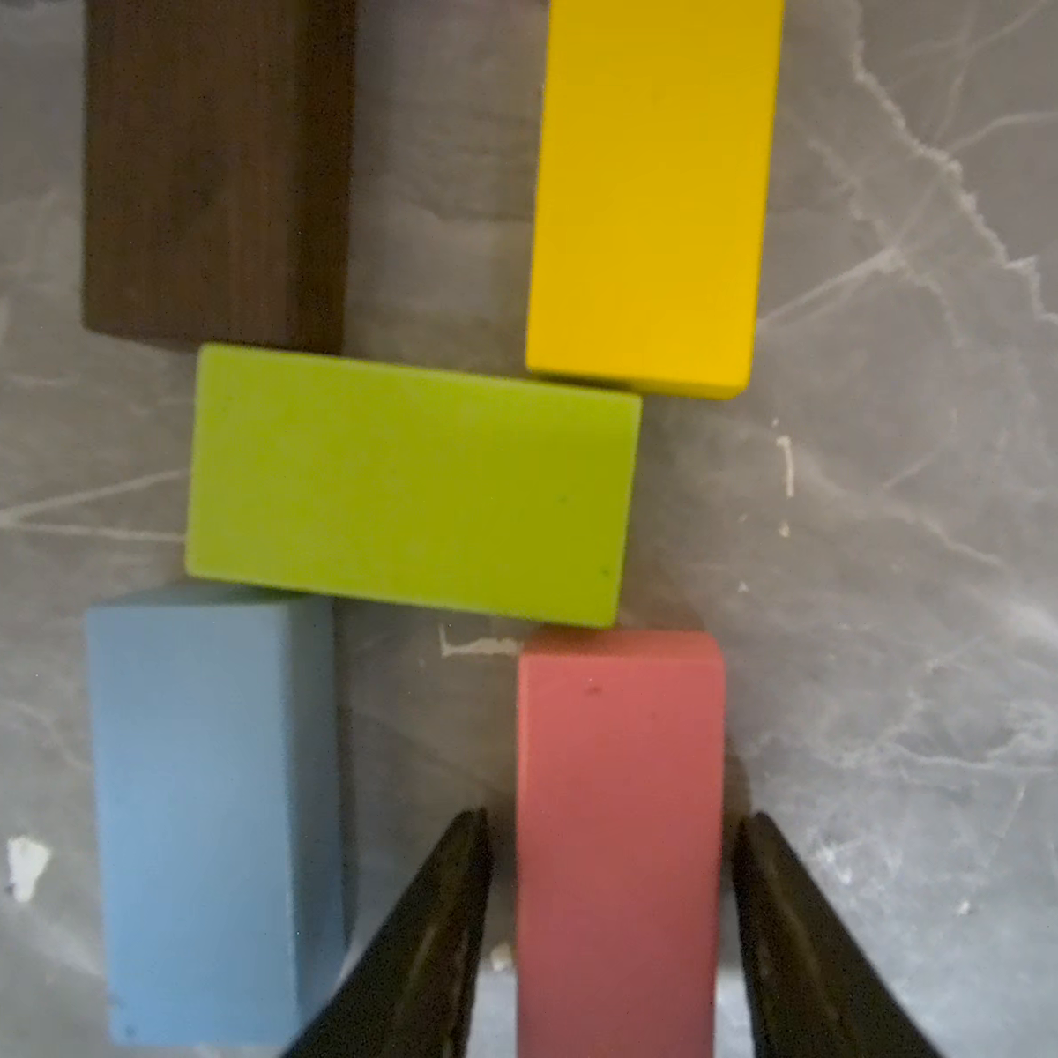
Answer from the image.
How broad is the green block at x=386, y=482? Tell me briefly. The breadth of the green block at x=386, y=482 is about 0.030 m.
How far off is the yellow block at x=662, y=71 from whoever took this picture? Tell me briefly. The range from the camera to the yellow block at x=662, y=71 is 0.075 m.
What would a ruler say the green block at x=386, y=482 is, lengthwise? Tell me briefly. Along its longest axis, the green block at x=386, y=482 measures 0.059 m.
